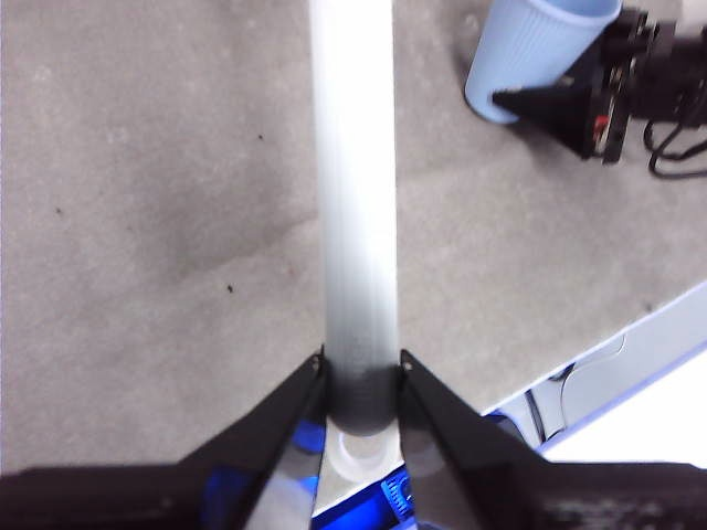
Tell me if the cup brush near (354,187) is farther away than point (413,327). Write 1 for yes and 0 for no. -> 0
Tell me if point (639,220) is farther away than point (312,260). Write 1 for yes and 0 for no. -> 1
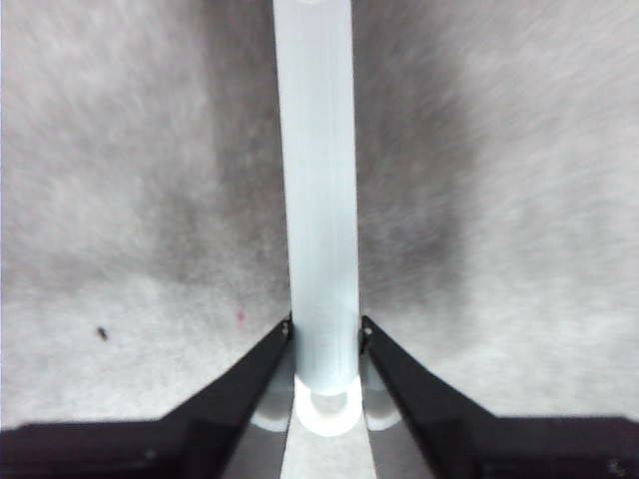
Tell me if the cup brush near (318,199) is farther away than point (526,197). Write 1 for yes and 0 for no. -> 0
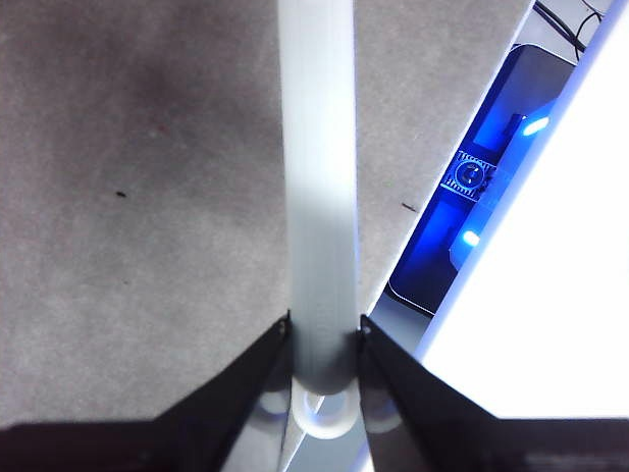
Tell me if point (89,158) is farther away than the grey brush handle near (319,195). Write 1 for yes and 0 for no. -> 1
